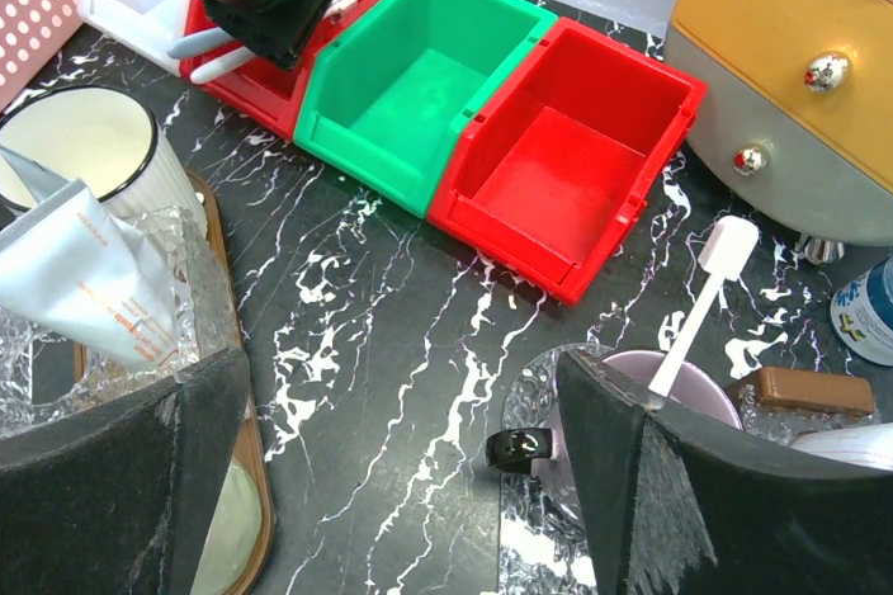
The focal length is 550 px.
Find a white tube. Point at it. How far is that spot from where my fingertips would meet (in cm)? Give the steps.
Where the fingertips would meet: at (399, 361), depth ≈ 14.9 cm
White tube: at (70, 268), depth ≈ 20.1 cm
Ahead = object depth - fingertip depth = 20.1 - 14.9 = 5.2 cm
Right of the fingertips ≈ -12.4 cm
Down from the fingertips ≈ -2.8 cm
Total distance = √(ahead² + right² + down²) = √(5.2² + (-12.4)² + (-2.8)²) = 13.7 cm
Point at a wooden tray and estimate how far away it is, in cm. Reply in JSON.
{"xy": [250, 445], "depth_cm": 31.7}
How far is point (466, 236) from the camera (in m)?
0.38
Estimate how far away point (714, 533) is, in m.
0.07
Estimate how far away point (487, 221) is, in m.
0.37
